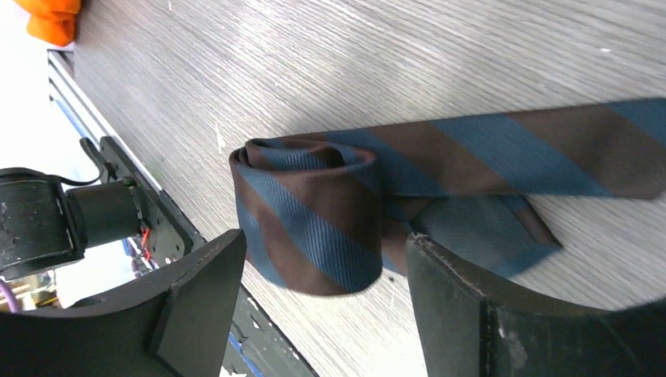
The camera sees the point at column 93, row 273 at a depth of 22.4 in.
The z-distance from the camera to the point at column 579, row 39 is 5.0 in.
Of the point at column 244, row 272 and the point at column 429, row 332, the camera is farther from the point at column 244, row 272.
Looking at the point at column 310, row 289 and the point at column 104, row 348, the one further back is the point at column 310, row 289.
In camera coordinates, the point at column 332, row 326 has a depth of 9.3 in.
